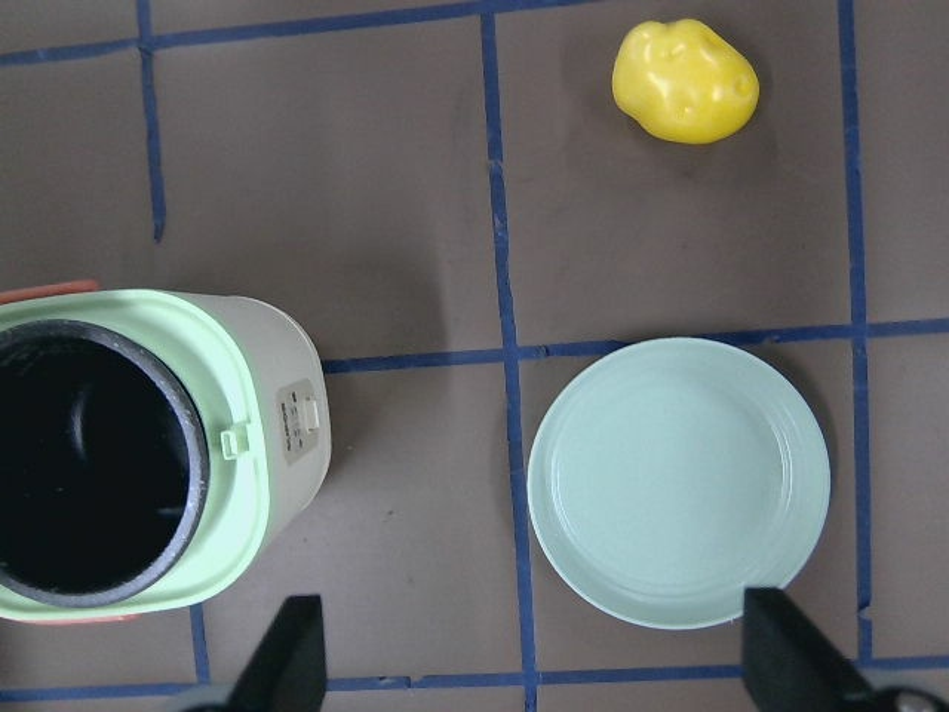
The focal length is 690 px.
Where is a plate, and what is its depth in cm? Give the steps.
Location: (679, 467)
Edges: (528, 483), (829, 483)
Size in pixels = 829 − 528 = 301 px
Actual size ≈ 20.3 cm
Distance = focal length × actual size ÷ size in pixels = 690 × 20.3 ÷ 301 = 46.5 cm
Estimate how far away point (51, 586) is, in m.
0.33
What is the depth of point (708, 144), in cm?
46.4
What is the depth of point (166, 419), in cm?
44.7
